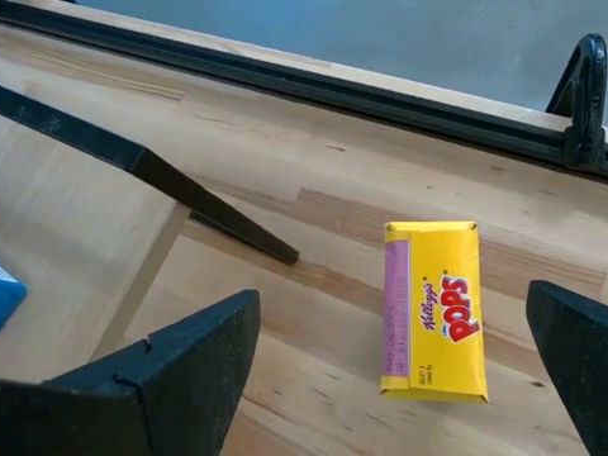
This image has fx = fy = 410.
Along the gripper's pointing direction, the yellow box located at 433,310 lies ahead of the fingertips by 4.7 centimeters.
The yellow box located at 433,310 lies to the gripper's right.
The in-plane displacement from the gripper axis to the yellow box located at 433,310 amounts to 2.2 centimeters right and 3.3 centimeters down.
